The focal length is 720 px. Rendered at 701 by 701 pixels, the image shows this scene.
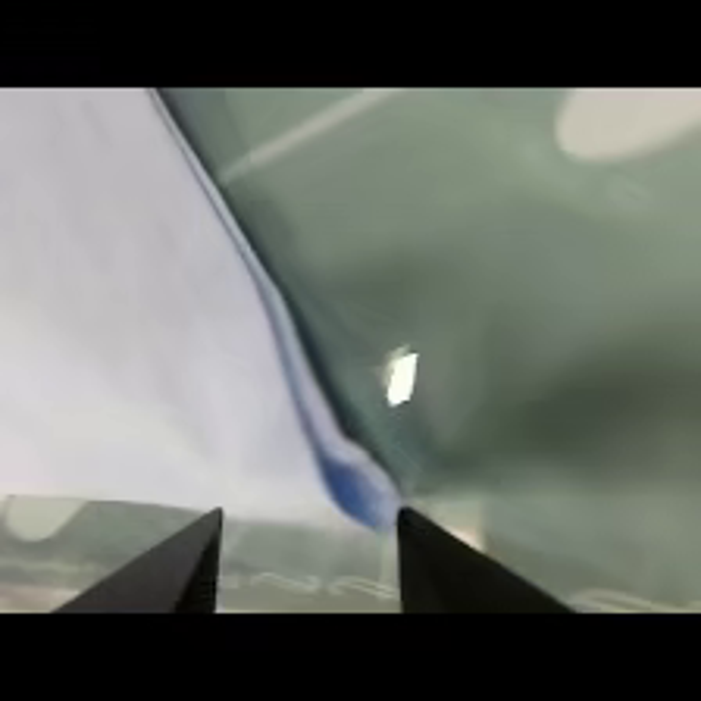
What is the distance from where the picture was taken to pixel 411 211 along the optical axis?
0.415 feet

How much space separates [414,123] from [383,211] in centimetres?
1.7

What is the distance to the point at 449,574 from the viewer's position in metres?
0.15

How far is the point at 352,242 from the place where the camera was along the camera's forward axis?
0.447ft

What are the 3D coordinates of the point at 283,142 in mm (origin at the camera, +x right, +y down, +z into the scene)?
(-4, -44, 128)

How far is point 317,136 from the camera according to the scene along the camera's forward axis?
4.89 inches

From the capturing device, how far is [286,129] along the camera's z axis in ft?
0.41

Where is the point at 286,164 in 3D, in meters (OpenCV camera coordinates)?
(-0.003, -0.041, 0.131)

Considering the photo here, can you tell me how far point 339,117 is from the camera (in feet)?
0.39

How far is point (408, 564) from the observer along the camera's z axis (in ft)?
0.58

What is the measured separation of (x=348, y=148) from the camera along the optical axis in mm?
123

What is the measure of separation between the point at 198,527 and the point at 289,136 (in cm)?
9.7

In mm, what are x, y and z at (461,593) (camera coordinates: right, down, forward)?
(32, 41, 144)

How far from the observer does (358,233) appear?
134mm
